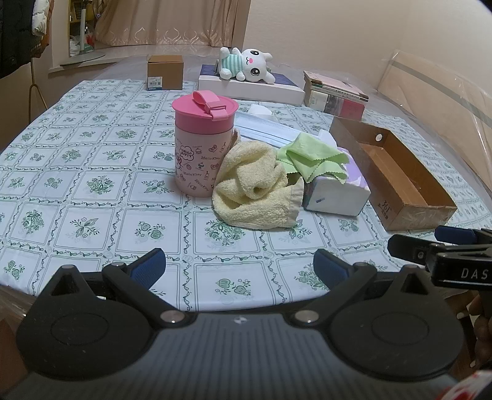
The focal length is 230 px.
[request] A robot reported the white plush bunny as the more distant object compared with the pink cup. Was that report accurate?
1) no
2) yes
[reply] 2
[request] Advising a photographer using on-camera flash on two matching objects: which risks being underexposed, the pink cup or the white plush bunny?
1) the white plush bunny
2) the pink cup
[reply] 1
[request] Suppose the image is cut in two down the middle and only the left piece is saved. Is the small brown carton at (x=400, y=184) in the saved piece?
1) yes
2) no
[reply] 2
